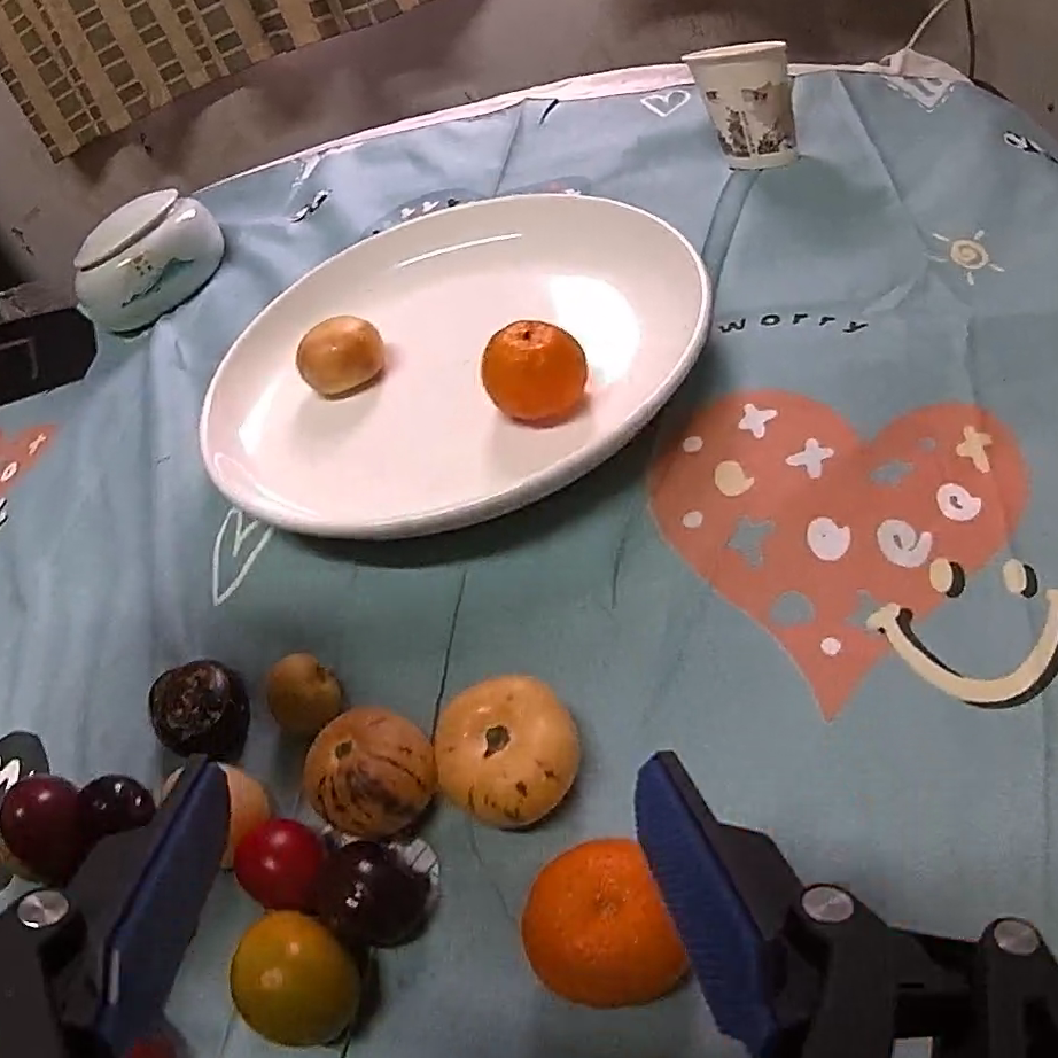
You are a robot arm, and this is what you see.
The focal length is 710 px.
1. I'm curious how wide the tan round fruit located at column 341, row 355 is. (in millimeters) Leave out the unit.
45
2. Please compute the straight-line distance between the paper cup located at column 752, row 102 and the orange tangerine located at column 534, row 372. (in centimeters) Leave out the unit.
27.2
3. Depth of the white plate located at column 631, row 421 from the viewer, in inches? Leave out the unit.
9.3
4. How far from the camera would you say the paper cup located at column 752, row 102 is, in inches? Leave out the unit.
13.0
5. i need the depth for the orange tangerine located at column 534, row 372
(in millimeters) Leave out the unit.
271
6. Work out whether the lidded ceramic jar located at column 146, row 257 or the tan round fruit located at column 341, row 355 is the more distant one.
lidded ceramic jar
